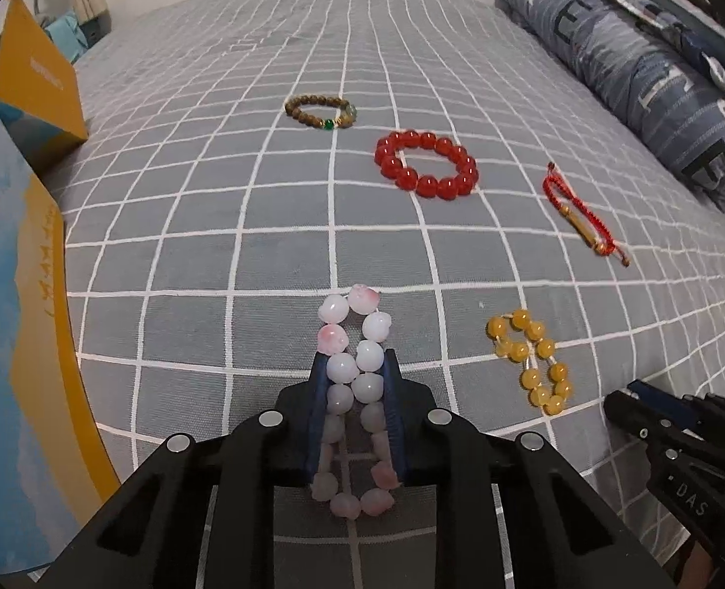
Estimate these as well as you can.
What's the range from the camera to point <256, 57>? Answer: About 31.1 cm
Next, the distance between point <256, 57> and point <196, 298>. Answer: About 38.4 cm
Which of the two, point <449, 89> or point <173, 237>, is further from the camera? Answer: Point <449, 89>
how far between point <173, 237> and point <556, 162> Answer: About 31.2 cm
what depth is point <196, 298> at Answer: About 13.3 cm
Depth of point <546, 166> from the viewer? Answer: About 21.4 cm
